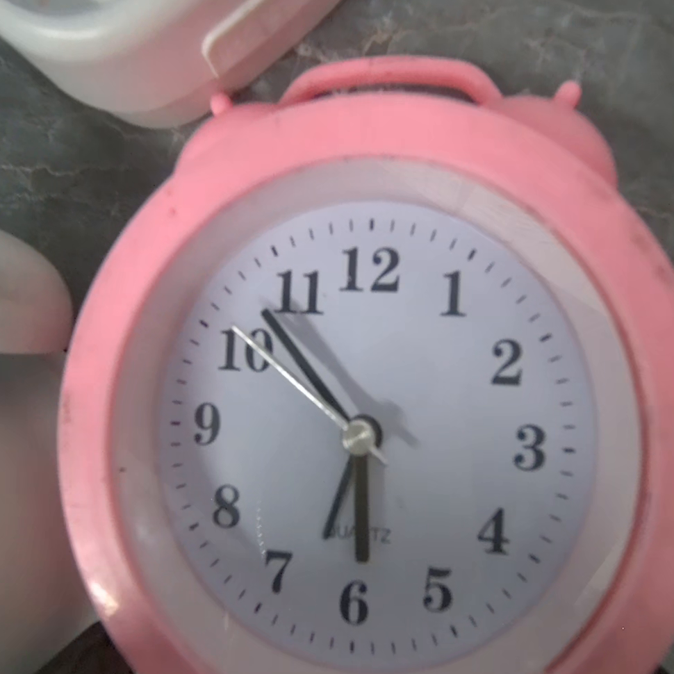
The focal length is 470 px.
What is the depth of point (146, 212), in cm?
7.8
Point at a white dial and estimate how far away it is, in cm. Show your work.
Location: (432, 338)
Edges: (160, 441), (595, 432)
Span in pixels = sqrt((595 - 160)^2 + (441 - 432)^2) = 435 px
True span ≈ 7.6 cm
Distance = focal length * true span / span in pixels = 470 * 7.6 / 435 = 8.2 cm
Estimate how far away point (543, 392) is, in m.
0.079
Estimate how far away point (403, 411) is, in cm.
8.3
